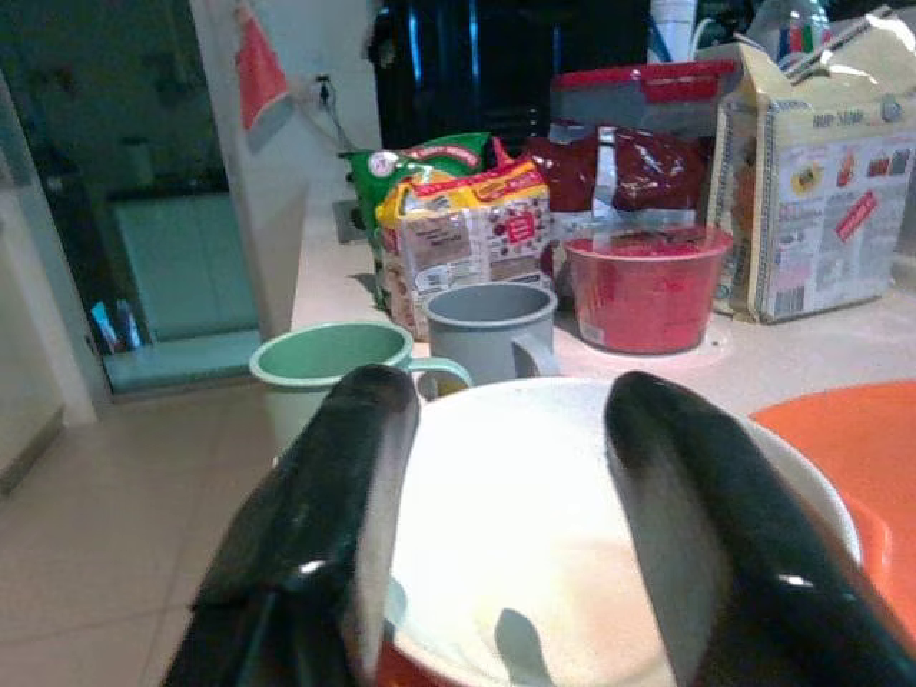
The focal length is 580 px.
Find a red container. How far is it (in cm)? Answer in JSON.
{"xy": [644, 294], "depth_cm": 43.2}
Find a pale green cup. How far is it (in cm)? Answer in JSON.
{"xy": [301, 364], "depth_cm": 33.2}
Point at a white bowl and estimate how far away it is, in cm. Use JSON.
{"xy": [513, 521], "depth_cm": 25.0}
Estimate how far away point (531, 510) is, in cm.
25.4
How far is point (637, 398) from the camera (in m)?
0.089
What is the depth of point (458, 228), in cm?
48.0
